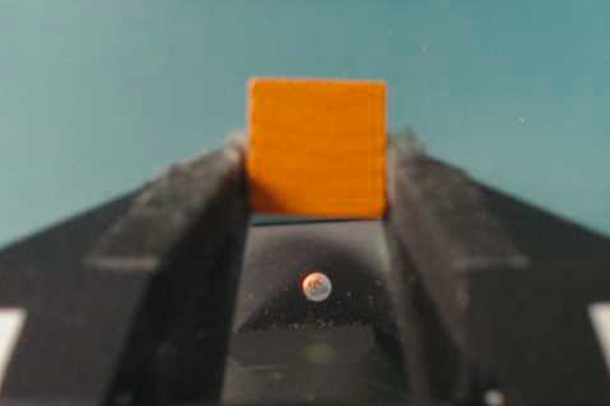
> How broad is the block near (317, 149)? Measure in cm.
About 2.4 centimeters across.
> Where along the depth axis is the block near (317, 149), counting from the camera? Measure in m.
It's roughly 0.149 meters from the lens.
